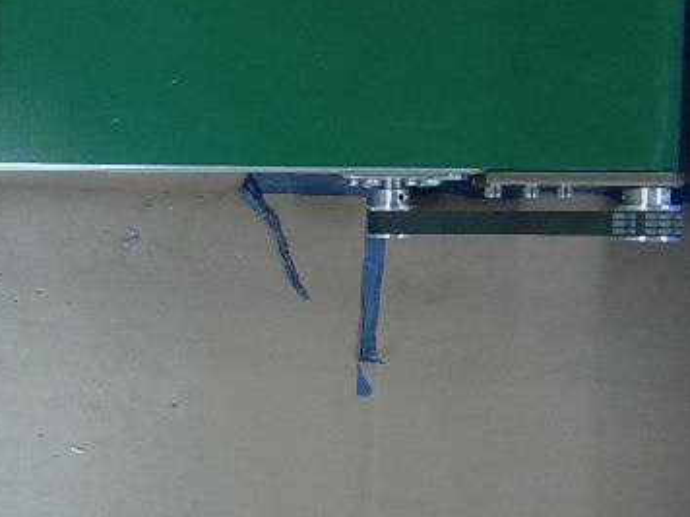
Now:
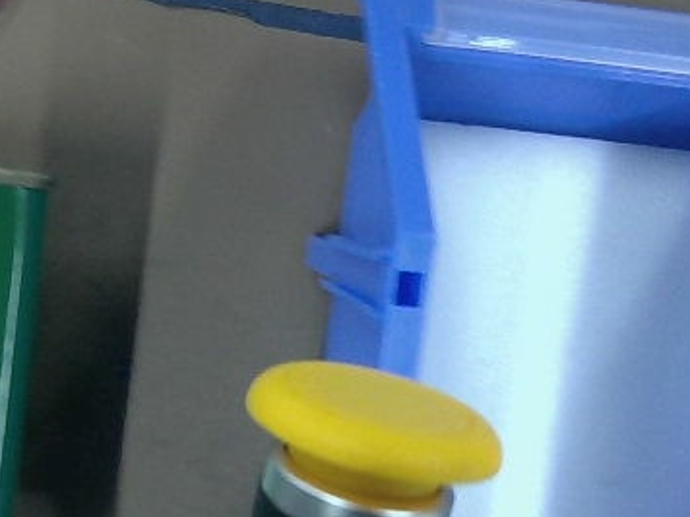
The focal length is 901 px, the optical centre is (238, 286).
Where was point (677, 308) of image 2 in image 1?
out of view
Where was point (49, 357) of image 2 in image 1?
hidden
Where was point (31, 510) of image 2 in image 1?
hidden
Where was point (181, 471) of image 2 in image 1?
out of view
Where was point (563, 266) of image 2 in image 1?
out of view
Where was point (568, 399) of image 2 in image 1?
out of view
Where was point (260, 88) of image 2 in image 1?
out of view
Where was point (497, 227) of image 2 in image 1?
out of view
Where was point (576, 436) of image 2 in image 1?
out of view
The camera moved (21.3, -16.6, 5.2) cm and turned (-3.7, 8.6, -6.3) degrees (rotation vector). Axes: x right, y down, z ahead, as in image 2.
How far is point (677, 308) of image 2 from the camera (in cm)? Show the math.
In image 1: out of view, so can't triangulate
Estimated depth ≈ 38.3 cm
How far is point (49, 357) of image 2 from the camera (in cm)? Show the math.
In image 1: hidden, so can't triangulate
Estimated depth ≈ 38.8 cm
